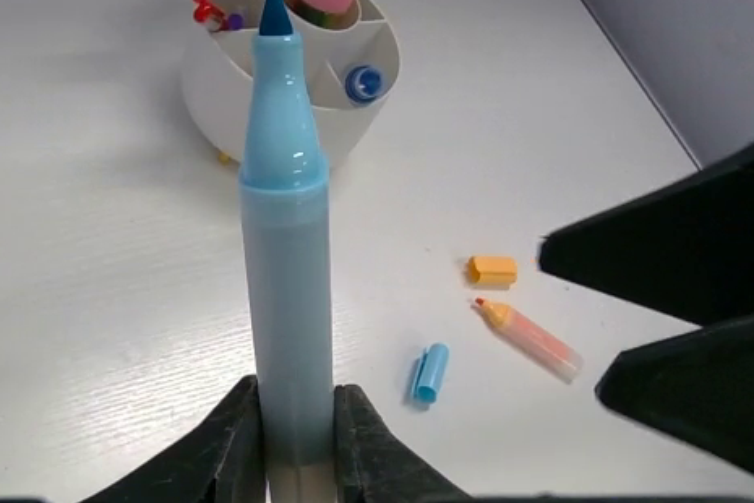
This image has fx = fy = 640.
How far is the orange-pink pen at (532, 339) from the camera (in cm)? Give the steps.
True size ~ 10.2 cm
Edges: (476, 300), (578, 371)
Size in pixels = sqrt((578 - 476)**2 + (371 - 300)**2) = 124 px
Depth = focal length * true size / size in pixels = 640 * 10.2 / 124 = 52.6 cm
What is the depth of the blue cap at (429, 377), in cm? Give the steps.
True size ~ 4.5 cm
Edges: (423, 402), (438, 342)
Size in pixels = sqrt((438 - 423)**2 + (402 - 342)**2) = 62 px
Depth = focal length * true size / size in pixels = 640 * 4.5 / 62 = 46.5 cm
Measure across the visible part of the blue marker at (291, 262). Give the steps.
True size ~ 1.3 cm
Edges: (247, 264), (328, 262)
Size in pixels = sqrt((328 - 247)**2 + (264 - 262)**2) = 81 px
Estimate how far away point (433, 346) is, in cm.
45.8
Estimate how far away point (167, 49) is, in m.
0.50
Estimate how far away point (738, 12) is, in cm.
71.3
